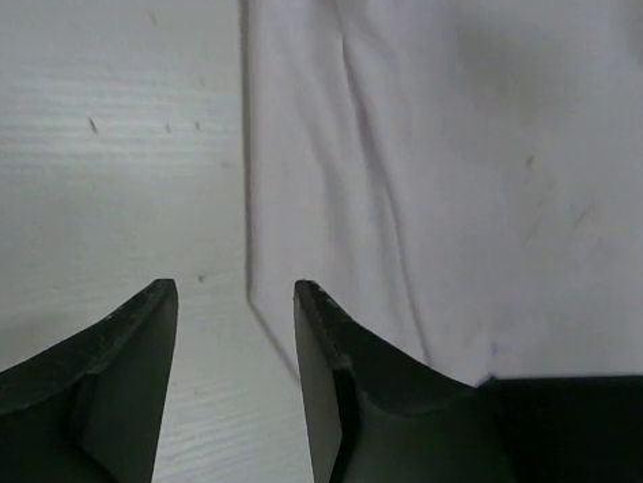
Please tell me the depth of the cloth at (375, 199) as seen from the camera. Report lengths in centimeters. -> Approximately 28.6 centimeters
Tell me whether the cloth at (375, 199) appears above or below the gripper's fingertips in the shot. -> Above
